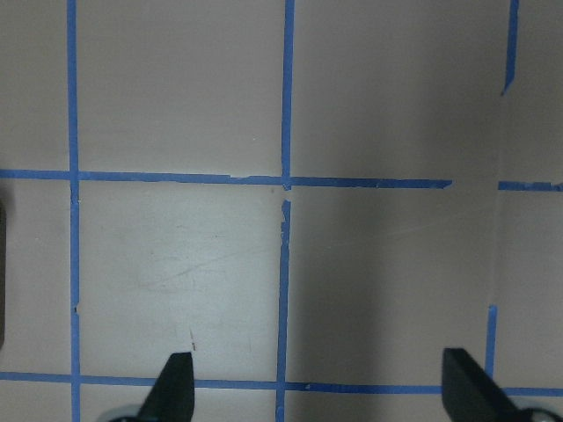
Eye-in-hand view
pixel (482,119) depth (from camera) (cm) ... 45.1
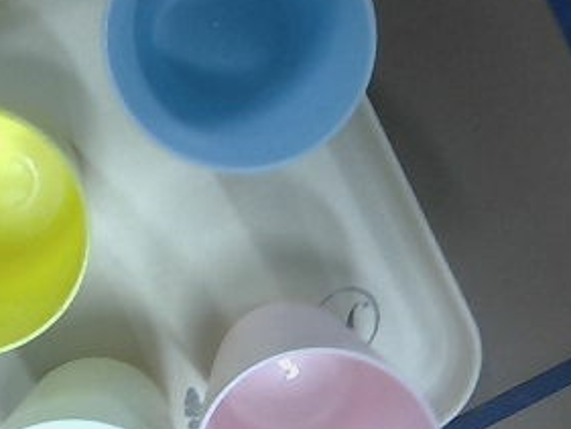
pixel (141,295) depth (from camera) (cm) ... 35.7
